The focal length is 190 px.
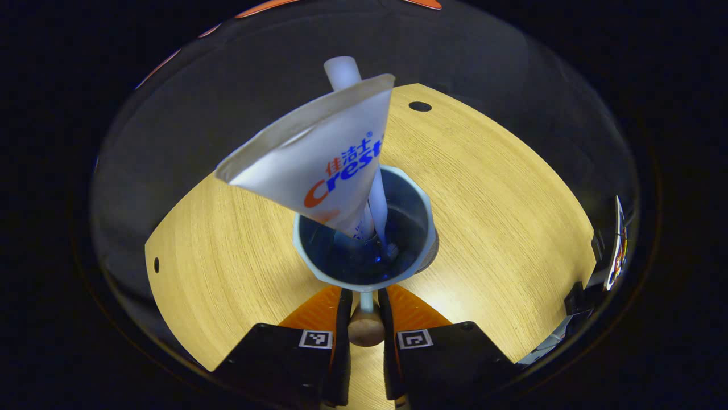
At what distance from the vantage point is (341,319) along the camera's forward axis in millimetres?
76

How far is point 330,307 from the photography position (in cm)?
8.9

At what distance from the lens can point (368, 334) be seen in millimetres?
73

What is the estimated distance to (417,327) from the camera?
2.55 inches

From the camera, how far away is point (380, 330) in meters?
0.073

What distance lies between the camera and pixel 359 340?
7.2cm

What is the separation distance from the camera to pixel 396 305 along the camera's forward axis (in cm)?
8.9

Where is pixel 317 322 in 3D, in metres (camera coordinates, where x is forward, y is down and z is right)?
(0.071, 0.065, -0.023)

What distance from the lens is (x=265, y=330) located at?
53 millimetres

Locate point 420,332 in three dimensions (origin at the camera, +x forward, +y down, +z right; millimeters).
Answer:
(57, 61, 24)

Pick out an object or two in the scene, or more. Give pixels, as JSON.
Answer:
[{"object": "wooden table", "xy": [500, 216]}, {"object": "white toothbrush", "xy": [379, 199]}, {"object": "pale cup", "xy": [424, 228]}, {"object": "white toothpaste tube", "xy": [319, 165]}, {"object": "coaster", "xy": [431, 257]}]
